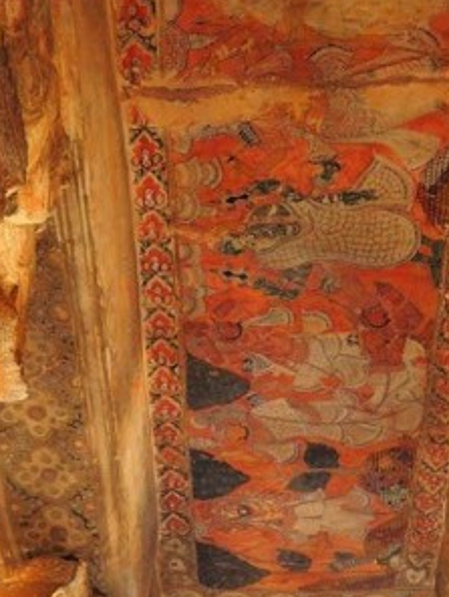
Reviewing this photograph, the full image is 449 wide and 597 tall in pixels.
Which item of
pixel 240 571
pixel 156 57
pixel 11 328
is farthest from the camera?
pixel 240 571

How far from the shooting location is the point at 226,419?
5.41 metres

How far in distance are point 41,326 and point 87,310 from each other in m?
0.19

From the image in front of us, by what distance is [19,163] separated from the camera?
2981 millimetres

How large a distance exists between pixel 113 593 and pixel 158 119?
7.65 feet

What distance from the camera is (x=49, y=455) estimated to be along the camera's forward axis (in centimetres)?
461

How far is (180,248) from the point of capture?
188 inches

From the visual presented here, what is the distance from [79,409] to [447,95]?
197 cm

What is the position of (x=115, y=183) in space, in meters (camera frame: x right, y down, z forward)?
(-0.44, -0.47, 4.40)

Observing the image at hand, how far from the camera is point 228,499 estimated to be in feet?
19.0

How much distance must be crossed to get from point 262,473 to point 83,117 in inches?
99.0

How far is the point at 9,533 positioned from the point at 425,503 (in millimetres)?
2254

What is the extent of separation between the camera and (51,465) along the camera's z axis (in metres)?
4.65

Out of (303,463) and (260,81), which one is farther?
(303,463)

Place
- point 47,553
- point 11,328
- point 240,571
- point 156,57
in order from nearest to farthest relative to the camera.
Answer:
1. point 11,328
2. point 156,57
3. point 47,553
4. point 240,571

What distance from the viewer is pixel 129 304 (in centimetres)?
479

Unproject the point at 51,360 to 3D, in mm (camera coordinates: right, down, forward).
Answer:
(-685, 250, 4269)

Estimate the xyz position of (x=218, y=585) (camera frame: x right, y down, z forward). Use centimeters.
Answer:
(-3, 174, 634)

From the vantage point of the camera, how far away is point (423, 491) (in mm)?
5686

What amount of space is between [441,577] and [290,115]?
122 inches

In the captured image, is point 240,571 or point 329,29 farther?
point 240,571

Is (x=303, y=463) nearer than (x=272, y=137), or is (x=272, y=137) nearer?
(x=272, y=137)

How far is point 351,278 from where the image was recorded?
4.82 meters
